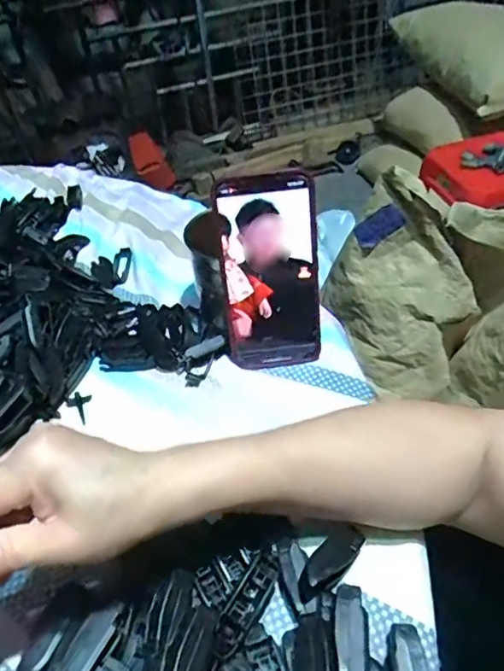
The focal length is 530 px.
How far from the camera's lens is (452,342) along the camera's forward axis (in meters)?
1.18

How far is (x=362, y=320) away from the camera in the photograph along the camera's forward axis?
3.578 ft

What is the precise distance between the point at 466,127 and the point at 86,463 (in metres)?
1.92

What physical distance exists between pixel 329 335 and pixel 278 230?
0.12 metres

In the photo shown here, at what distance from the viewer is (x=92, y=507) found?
9.69 inches

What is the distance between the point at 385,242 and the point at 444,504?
0.75 m

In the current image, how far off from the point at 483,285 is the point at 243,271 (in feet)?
2.96

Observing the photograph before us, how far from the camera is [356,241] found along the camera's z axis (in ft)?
3.42

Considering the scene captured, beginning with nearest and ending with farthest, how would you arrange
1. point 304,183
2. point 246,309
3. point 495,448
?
point 495,448, point 304,183, point 246,309

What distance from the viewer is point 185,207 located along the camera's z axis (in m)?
0.66

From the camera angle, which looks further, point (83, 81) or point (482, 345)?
point (83, 81)

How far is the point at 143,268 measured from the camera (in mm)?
564

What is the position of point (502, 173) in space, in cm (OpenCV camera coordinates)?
(64.6, -41.7, 137.3)

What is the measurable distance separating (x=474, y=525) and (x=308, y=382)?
16.3 centimetres

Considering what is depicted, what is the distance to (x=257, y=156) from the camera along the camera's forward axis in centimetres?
256.1

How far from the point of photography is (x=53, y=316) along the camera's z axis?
0.46m

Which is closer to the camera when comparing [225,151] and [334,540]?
[334,540]

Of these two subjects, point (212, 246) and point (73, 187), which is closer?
point (212, 246)

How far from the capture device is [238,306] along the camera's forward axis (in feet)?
1.41

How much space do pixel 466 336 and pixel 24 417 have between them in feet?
3.28

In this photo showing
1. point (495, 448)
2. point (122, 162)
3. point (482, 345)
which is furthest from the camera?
point (122, 162)

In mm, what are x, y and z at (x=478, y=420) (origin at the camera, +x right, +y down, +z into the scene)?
(140, 52, 328)

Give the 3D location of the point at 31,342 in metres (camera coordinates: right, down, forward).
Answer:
(-0.181, 0.006, 0.437)
